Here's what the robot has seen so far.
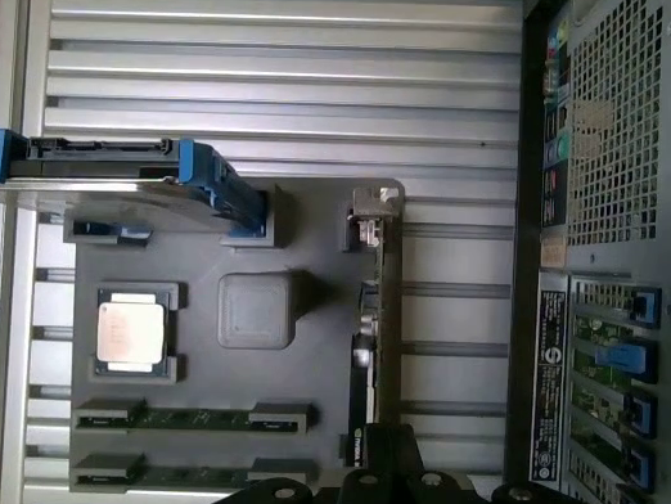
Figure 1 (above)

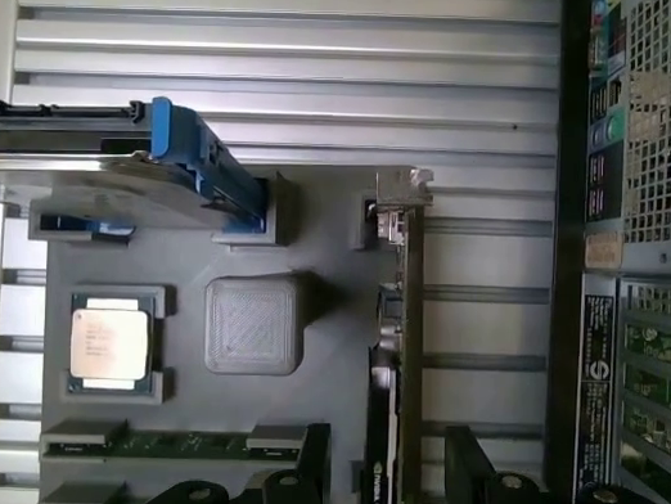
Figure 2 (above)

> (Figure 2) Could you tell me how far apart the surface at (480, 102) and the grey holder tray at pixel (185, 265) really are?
19.8 centimeters
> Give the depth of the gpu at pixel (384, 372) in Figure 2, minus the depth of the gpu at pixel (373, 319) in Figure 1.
-4.6 centimeters
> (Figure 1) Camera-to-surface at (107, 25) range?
35.5 centimeters
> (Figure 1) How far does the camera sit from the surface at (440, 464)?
33.5 centimeters
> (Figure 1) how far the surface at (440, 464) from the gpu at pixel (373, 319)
13.8 centimeters
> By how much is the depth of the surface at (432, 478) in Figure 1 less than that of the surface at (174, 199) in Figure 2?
8.8 centimeters
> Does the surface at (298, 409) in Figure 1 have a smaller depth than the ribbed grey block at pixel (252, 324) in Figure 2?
No
